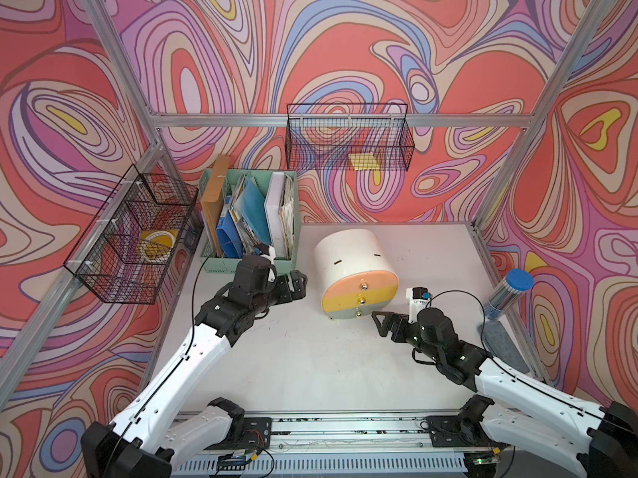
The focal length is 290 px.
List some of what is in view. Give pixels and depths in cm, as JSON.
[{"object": "blue-capped clear tube", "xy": [516, 283], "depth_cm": 80.9}]
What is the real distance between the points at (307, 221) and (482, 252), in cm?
72.4
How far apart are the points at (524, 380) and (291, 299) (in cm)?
47.0
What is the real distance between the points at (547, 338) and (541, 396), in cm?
50.7
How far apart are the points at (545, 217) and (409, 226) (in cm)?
48.2
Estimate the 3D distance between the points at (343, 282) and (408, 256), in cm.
45.5
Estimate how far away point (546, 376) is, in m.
0.892
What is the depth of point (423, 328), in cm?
62.7
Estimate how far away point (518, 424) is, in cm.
57.7
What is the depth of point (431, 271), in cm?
109.2
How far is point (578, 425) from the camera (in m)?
0.438
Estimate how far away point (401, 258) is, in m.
1.116
